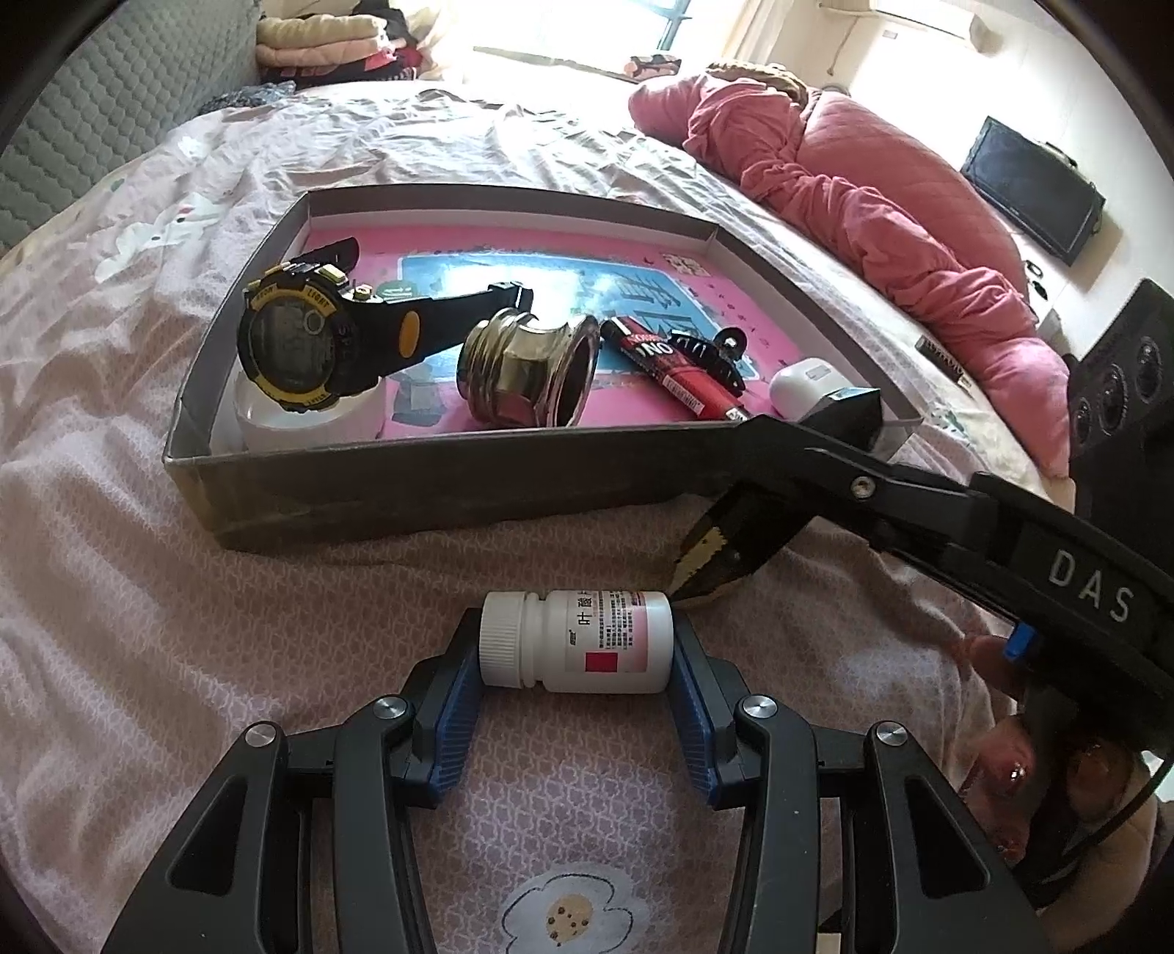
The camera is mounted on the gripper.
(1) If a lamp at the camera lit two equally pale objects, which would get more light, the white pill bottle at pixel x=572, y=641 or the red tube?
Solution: the white pill bottle
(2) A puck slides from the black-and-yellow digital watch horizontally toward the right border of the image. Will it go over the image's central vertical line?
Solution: yes
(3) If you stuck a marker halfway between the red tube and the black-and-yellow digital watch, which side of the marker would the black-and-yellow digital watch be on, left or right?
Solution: left
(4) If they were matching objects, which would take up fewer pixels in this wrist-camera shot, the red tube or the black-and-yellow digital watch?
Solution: the red tube
